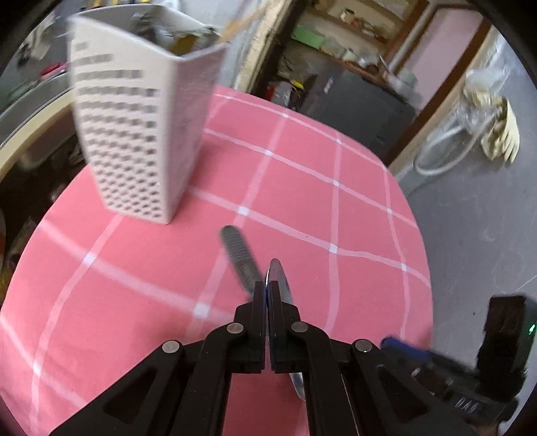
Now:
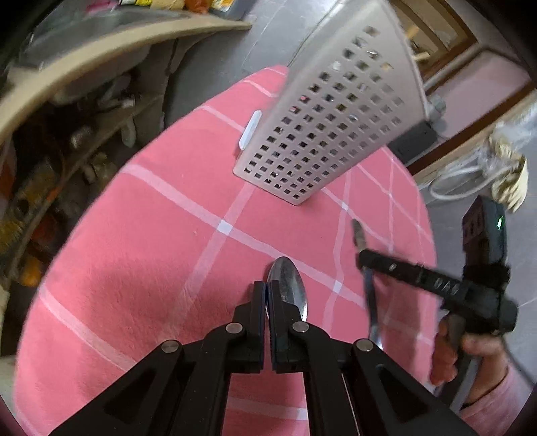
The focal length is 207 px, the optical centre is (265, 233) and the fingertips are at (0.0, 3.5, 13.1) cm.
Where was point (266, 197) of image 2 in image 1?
[133, 223]
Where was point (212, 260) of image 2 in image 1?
[71, 288]
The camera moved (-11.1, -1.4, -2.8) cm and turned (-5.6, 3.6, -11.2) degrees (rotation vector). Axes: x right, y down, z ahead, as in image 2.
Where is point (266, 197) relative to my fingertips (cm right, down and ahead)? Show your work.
In image 1: (133, 223)
Lens distortion: too large to triangulate
Depth by eye ~ 16.2 cm
Right of the camera = (x - centre x) * depth / focal length = (266 - 265) * 16.2 / 207 = 0.1 cm
Down from the camera = (y - centre y) * depth / focal length = (197 - 233) * 16.2 / 207 = -2.8 cm
From the fingertips = (right, down, depth) - fingertips = (0.1, -2.8, 16.2) - (0.0, 3.5, 13.1) = (0.1, -6.3, 3.1) cm
Would the fingertips close on that exact spot? no
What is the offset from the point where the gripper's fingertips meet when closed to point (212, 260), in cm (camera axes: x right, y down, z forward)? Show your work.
In image 1: (71, 288)
Lens distortion: too large to triangulate
Depth by eye ~ 11.7 cm
Right of the camera = (x - centre x) * depth / focal length = (212 - 265) * 11.7 / 207 = -3.0 cm
Down from the camera = (y - centre y) * depth / focal length = (260 - 233) * 11.7 / 207 = 1.5 cm
From the fingertips = (right, down, depth) - fingertips = (-3.0, 1.5, 11.7) - (0.0, 3.5, 13.1) = (-3.0, -2.0, -1.4) cm
Would the fingertips close on that exact spot? no
